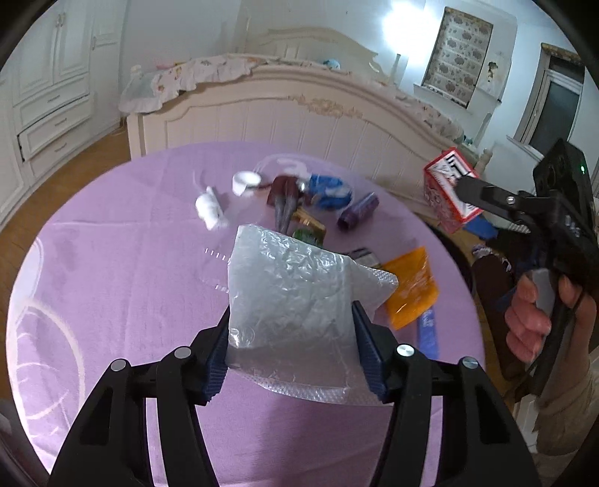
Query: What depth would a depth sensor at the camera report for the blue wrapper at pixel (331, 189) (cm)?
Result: 27.7cm
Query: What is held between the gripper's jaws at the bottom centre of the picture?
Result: A clear plastic bubble-wrap bag
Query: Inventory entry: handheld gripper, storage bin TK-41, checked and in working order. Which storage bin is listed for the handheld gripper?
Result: TK-41
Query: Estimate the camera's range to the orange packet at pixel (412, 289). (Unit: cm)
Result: 19.0cm
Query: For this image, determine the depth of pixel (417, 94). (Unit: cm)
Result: 207.4cm
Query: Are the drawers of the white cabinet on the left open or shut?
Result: Shut
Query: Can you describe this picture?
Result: In a bedroom, a gripper holds some clear plastic over a round table with assorted small items on it, while a hand at the right works another gripper holding a red and white box.
